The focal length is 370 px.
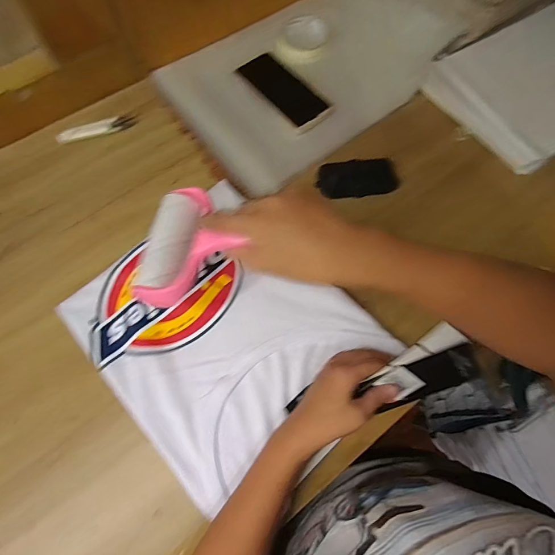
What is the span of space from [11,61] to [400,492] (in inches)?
26.50

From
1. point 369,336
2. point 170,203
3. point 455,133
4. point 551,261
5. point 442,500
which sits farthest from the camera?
point 455,133

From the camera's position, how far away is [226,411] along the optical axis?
0.390 meters

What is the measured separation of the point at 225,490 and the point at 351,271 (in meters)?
0.256

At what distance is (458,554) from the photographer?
0.658 ft

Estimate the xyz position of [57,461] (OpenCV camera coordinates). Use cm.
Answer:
(-23.5, 19.6, 39.0)

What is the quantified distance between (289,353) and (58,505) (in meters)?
0.280

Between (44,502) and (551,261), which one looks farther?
(551,261)

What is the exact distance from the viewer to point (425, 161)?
0.566 m

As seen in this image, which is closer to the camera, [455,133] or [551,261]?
[551,261]

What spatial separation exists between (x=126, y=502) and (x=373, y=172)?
0.486m

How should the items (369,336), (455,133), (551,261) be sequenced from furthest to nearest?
(455,133), (551,261), (369,336)

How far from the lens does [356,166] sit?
0.493 meters

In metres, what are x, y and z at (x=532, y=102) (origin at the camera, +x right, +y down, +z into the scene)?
(0.375, -0.257, 0.538)

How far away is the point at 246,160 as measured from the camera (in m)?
0.536

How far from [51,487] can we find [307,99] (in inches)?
23.11

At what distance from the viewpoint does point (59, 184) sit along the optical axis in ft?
1.670

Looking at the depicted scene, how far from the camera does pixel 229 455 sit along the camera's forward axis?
0.372 metres

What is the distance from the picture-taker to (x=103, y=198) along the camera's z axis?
513mm

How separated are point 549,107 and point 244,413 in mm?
602

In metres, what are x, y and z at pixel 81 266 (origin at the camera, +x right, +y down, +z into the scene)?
(-0.261, -0.014, 0.487)

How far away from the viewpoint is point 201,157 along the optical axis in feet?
1.755

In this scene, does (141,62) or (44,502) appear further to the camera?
(141,62)
